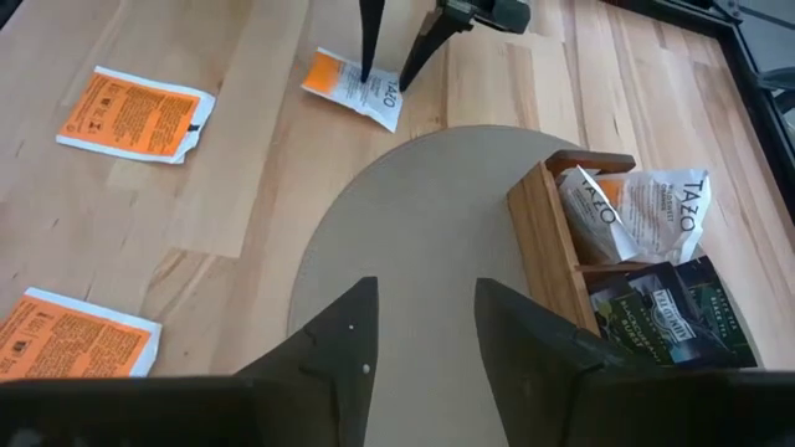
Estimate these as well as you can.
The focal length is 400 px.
If you average the pixel positions of the white-and-orange tea packet at x=332, y=81 and the orange packet at x=139, y=117, is the result to the right or left of the white-and-orange tea packet at x=332, y=81?
Answer:
left
Would a sideways shift to the camera's right take the gripper away from or toward the white-and-orange tea packet at x=332, y=81?
Answer:
away from
